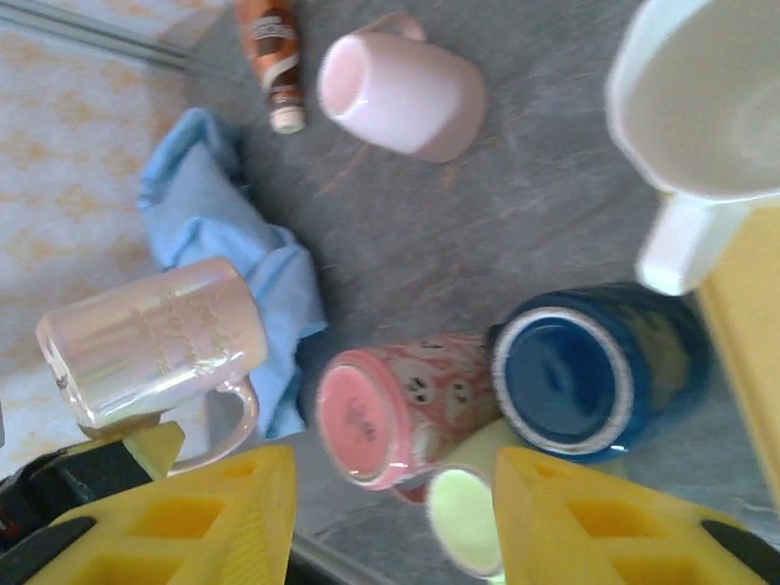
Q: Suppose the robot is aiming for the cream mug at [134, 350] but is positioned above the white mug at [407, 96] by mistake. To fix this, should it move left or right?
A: Left
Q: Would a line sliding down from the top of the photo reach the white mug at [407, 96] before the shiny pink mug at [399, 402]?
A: Yes
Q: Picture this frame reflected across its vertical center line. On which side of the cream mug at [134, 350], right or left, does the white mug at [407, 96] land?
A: Left
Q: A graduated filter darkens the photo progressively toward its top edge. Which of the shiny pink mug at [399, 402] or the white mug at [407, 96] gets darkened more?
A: The white mug
